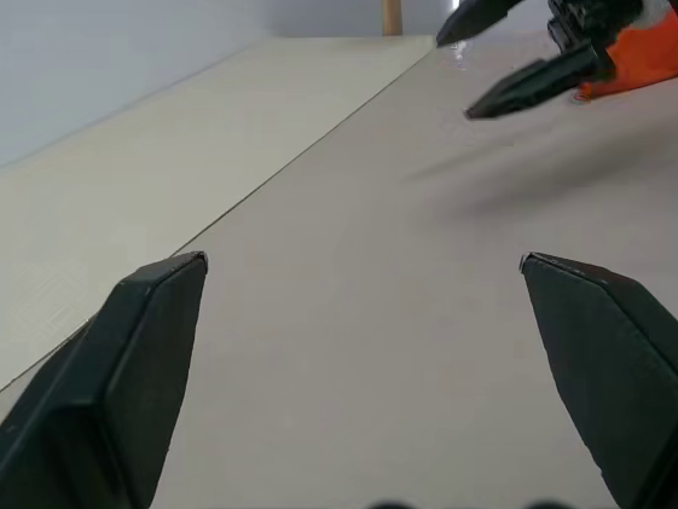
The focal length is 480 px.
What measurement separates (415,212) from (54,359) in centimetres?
30.0

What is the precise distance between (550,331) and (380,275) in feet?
0.662

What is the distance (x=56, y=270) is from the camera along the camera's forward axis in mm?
359

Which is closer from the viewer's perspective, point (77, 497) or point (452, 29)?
point (77, 497)

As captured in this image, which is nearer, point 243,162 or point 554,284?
point 554,284

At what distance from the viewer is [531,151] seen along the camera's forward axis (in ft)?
1.260

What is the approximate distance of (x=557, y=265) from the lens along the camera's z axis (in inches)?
3.74

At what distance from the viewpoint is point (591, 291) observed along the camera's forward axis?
82mm

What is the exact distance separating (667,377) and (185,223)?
14.36 inches

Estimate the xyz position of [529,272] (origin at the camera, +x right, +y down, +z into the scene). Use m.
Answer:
(0.041, 0.004, 0.105)

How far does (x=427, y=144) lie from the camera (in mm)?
434

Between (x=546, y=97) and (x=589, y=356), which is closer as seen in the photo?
(x=589, y=356)

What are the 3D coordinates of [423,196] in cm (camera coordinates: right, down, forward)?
(6.3, -4.4, 36.1)

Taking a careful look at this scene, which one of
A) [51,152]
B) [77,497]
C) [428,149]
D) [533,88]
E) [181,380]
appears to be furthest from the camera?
[51,152]

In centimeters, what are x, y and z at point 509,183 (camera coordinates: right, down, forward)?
(12.5, -5.3, 35.3)

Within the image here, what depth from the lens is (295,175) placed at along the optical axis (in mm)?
435

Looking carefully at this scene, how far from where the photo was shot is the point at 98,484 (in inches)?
2.50

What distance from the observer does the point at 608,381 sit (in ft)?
0.250

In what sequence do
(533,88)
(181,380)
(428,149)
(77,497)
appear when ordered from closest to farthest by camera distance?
(77,497) → (181,380) → (533,88) → (428,149)

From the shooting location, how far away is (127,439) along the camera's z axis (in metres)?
0.064

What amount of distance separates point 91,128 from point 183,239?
40.0 cm

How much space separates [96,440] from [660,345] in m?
0.078
